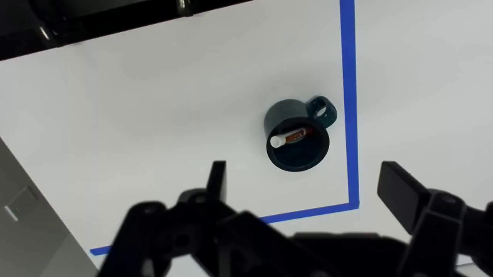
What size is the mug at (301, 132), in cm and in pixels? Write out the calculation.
Real span ≈ 12.4 cm
Edges: (298, 100), (305, 169)
Span in pixels = sqrt((305 - 298)^2 + (169 - 100)^2) = 69 px
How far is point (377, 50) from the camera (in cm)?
48.8
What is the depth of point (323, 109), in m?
0.469
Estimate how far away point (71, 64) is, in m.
0.469
